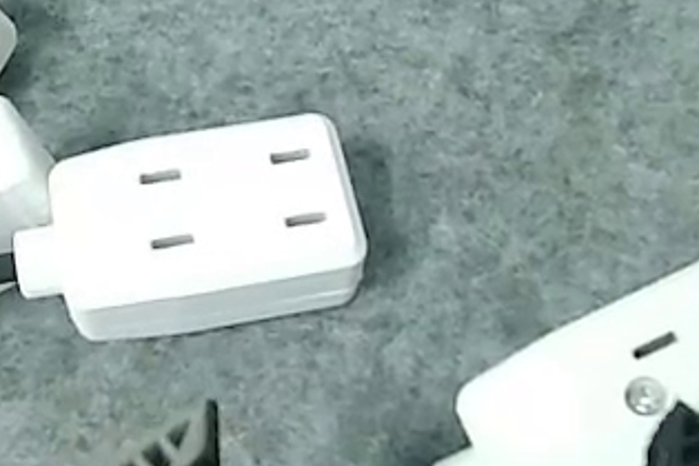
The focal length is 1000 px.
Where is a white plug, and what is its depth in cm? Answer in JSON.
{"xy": [209, 227], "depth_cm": 16.7}
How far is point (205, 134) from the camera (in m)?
0.175
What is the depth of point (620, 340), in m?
0.149
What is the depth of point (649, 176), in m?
0.182
